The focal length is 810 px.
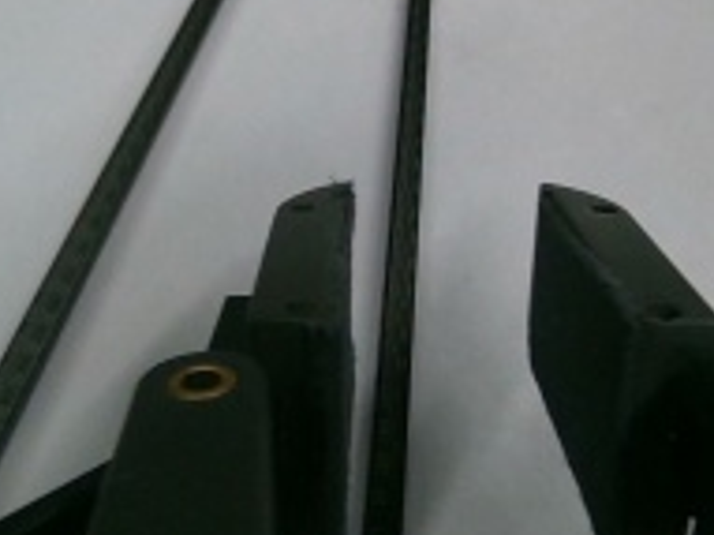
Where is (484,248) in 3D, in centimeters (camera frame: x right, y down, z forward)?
(2.2, -0.3, 14.1)

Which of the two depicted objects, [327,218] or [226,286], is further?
[226,286]

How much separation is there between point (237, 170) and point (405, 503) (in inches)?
2.50

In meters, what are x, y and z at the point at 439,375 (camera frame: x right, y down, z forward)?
(0.013, 0.017, 0.130)

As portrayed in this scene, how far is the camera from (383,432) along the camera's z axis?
12.4 centimetres

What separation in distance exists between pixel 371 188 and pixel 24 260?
60mm

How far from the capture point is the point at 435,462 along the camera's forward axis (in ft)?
0.406

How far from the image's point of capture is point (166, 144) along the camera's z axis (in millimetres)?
146

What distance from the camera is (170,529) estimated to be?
5.5 cm

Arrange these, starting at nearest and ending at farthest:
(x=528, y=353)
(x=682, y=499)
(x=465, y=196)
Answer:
(x=682, y=499), (x=528, y=353), (x=465, y=196)

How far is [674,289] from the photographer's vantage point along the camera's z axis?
7.7cm

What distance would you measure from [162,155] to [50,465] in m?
0.055

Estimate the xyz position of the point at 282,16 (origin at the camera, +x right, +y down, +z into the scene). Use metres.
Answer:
(-0.015, -0.051, 0.162)

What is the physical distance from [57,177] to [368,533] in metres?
0.079

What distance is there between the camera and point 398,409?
12.6 centimetres

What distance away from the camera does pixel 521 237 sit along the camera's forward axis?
0.142m

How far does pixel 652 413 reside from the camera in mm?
74

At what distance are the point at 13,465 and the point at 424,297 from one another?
0.067m

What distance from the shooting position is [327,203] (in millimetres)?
97

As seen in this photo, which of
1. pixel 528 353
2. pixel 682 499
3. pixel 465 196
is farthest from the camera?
pixel 465 196

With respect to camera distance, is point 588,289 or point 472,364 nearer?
point 588,289

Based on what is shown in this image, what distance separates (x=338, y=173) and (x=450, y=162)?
0.021m

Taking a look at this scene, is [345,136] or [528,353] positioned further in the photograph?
[345,136]
